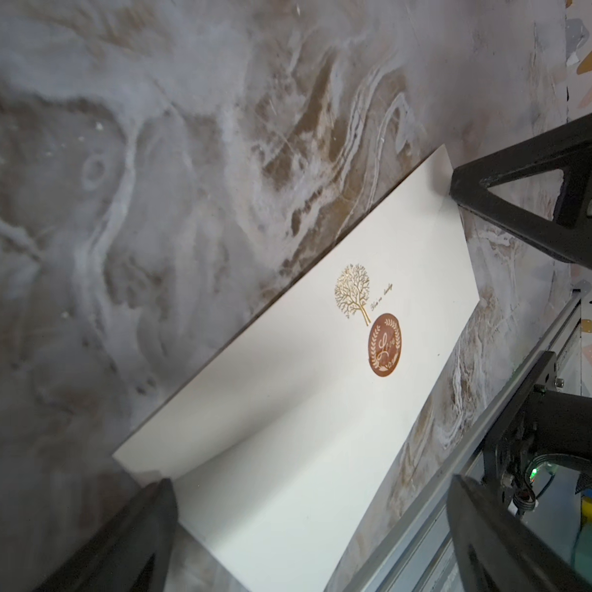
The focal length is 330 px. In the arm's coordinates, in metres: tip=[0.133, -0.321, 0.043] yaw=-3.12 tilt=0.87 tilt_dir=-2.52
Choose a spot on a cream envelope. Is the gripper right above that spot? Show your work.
Cream envelope: pixel (277, 440)
Spot straight below the gripper: (252, 460)
Gap right in the image ≈ 0.011 m
Gap up in the image ≈ 0.004 m
Image right, in the arm's axes = (cos(yaw), sin(yaw)) = (cos(-3.12), sin(-3.12)) = (-1.000, -0.022)
Image up, in the arm's axes = (-sin(yaw), cos(yaw)) = (0.022, -1.000)
Move = gap right × image right + gap up × image up = 0.011 × (-1.000, -0.022) + 0.004 × (0.022, -1.000) = (-0.011, -0.004) m
Target = tip + move = (0.133, -0.321) + (-0.011, -0.004) = (0.122, -0.325) m
Distance to move = √((-0.011)² + (-0.004)²) = 0.012 m
Lined up (within 0.02 m)? 0.012 < 0.02, so yes
